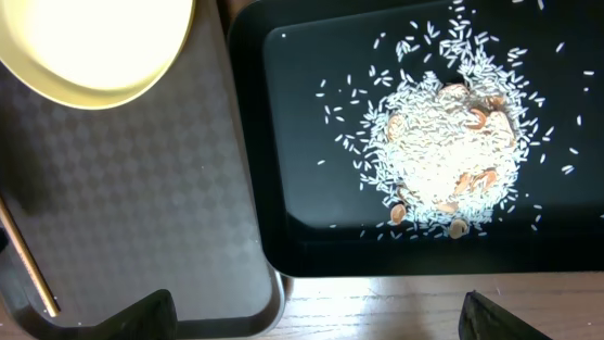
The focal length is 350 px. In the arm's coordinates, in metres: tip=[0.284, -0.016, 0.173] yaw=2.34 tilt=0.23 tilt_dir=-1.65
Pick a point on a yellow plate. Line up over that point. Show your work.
Yellow plate: pixel (89, 49)
Going straight down, the gripper lands at: (351, 179)
Error right in the picture: about -0.210 m
Error up in the picture: about 0.098 m
Picture right, in the arm's axes = (cos(yaw), sin(yaw)) = (cos(2.34), sin(2.34)) = (-0.696, 0.718)
Picture up, in the arm's axes = (-sin(yaw), cos(yaw)) = (-0.718, -0.696)
Move = error right * picture right + error up * picture up = -0.210 * (-0.696, 0.718) + 0.098 * (-0.718, -0.696) = (0.076, -0.219) m
Goal = tip + move = (0.284, -0.016) + (0.076, -0.219) = (0.360, -0.235) m
Length of the move = sqrt(0.076^2 + (-0.219)^2) = 0.232 m
Lined up already (within 0.02 m)? 0.232 >= 0.02, so no
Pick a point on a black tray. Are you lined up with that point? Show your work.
Black tray: pixel (300, 41)
Going straight down, the gripper lands at: (351, 179)
Error right in the picture: about -0.038 m
Error up in the picture: about 0.099 m
Picture right, in the arm's axes = (cos(yaw), sin(yaw)) = (cos(2.34), sin(2.34)) = (-0.696, 0.718)
Picture up, in the arm's axes = (-sin(yaw), cos(yaw)) = (-0.718, -0.696)
Move = error right * picture right + error up * picture up = -0.038 * (-0.696, 0.718) + 0.099 * (-0.718, -0.696) = (-0.045, -0.096) m
Goal = tip + move = (0.284, -0.016) + (-0.045, -0.096) = (0.239, -0.112) m
Length of the move = sqrt((-0.045)^2 + (-0.096)^2) = 0.106 m
Lined up (within 0.02 m)? 0.106 >= 0.02, so no
